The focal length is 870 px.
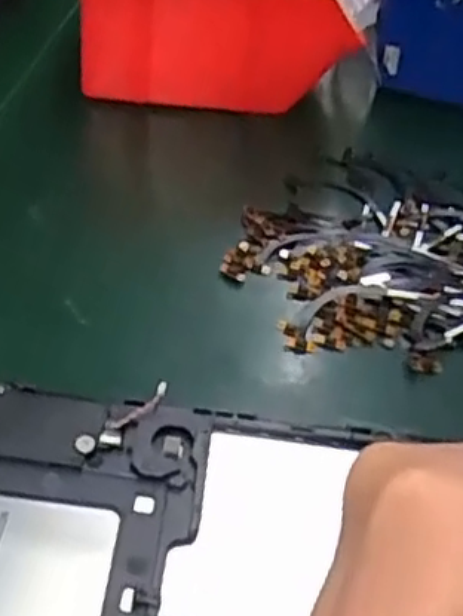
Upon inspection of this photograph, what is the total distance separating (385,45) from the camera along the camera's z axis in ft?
1.339

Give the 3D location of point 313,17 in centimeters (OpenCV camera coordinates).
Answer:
(3.6, -12.6, 37.0)

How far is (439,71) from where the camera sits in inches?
16.26

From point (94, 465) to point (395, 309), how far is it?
13.3 cm

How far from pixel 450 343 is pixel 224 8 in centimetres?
17.3

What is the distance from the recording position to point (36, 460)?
22.2 cm

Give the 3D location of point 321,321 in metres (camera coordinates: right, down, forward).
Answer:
(0.031, 0.004, 0.307)

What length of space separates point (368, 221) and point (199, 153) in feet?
0.298

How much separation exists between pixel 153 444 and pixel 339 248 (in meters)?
0.135

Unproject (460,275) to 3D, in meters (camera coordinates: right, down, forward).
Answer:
(0.084, -0.013, 0.328)

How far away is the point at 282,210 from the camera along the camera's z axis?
35.3cm

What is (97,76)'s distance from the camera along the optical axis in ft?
1.291

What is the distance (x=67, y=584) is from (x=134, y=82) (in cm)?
25.7

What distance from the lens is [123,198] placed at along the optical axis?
1.215 ft

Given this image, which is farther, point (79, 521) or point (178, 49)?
point (178, 49)

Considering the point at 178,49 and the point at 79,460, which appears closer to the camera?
the point at 79,460

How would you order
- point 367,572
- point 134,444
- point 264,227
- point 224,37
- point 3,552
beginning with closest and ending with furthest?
point 367,572
point 3,552
point 134,444
point 264,227
point 224,37

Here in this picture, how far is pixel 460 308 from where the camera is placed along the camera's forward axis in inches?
12.27

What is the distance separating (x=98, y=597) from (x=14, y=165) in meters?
0.202

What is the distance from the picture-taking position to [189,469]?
0.224m

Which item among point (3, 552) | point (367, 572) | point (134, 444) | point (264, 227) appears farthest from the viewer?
point (264, 227)

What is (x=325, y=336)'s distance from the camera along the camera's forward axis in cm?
30.4
